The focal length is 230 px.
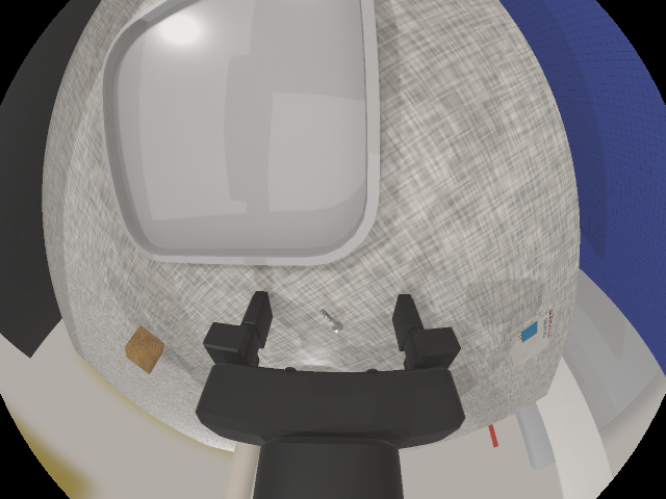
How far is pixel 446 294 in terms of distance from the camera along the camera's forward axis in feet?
0.43

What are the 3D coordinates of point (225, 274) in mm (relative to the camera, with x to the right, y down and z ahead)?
(-70, 16, 134)

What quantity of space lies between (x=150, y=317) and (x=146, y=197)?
14.2 cm

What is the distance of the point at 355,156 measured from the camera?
0.304 ft

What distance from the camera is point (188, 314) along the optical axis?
0.16m

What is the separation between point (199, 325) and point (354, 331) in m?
0.13

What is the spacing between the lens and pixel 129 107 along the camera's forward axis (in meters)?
0.08

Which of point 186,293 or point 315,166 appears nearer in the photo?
point 315,166

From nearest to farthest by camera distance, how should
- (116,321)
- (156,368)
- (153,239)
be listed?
(153,239) < (116,321) < (156,368)

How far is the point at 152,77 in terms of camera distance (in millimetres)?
70

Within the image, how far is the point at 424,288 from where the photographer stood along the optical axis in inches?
5.07

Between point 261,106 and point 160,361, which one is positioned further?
point 160,361

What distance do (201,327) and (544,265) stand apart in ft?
0.93

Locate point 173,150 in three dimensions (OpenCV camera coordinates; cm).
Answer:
(-8.6, -5.4, 9.2)

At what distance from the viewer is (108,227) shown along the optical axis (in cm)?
12.3

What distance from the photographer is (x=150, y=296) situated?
15.6 cm

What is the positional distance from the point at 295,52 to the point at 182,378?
38.5 cm
